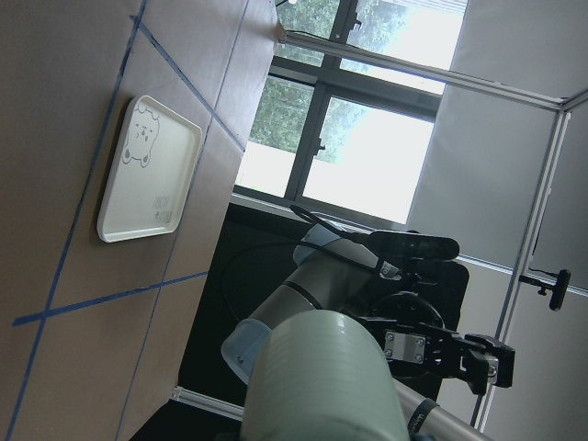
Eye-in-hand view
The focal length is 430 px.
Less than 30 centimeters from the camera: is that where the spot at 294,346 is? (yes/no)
Yes
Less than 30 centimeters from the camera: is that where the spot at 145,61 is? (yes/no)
No
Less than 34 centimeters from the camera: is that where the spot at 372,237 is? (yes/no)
No
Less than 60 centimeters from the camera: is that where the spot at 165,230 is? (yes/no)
No
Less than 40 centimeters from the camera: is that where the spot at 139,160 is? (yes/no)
No
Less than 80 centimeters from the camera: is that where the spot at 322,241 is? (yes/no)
Yes
